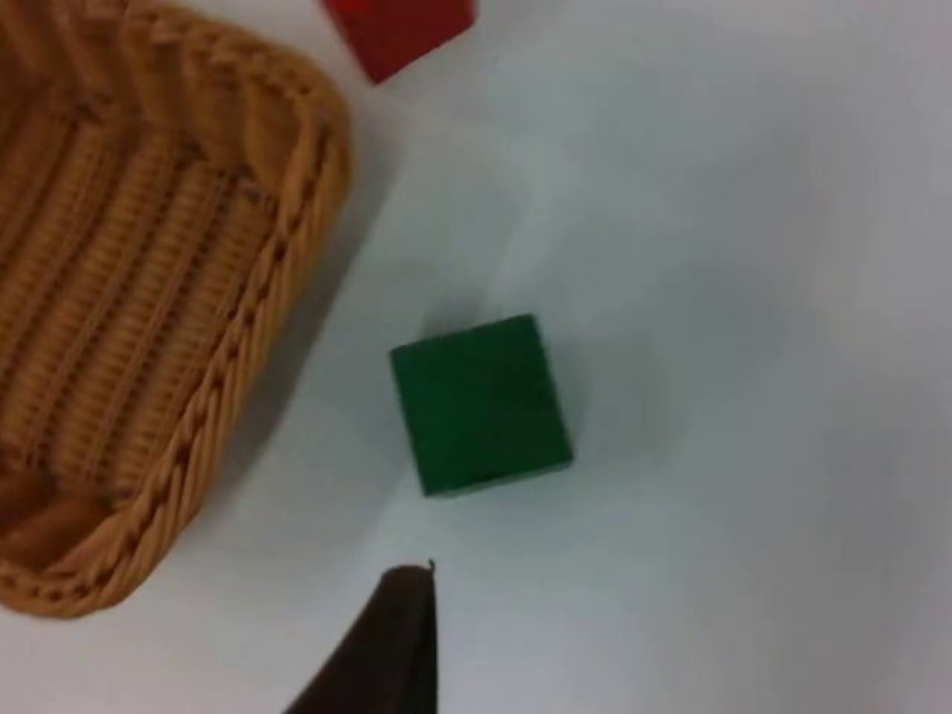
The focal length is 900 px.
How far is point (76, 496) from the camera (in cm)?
32.9
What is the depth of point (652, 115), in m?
0.348
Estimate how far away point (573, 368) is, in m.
0.332
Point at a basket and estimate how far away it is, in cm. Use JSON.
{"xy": [176, 148], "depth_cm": 34.9}
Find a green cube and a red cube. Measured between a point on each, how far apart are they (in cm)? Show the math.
Green cube: pixel (478, 390), depth ≈ 28.2 cm
Red cube: pixel (391, 33), depth ≈ 33.4 cm
Difference in the image plane ≈ 13.4 cm
Depth difference = 33.4 - 28.2 = 5.2 cm
Straight-line distance = √(difference in the image plane² + depth difference²) = √(13.4² + 5.2²) = 14.4 cm
